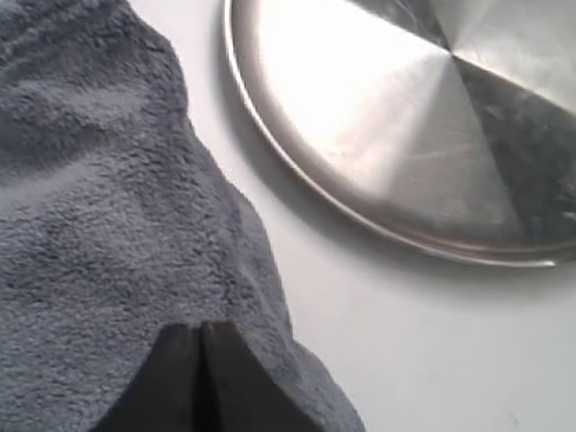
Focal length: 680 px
Straight-line range from the fingertips to the towel at (x=31, y=222): ten centimetres.
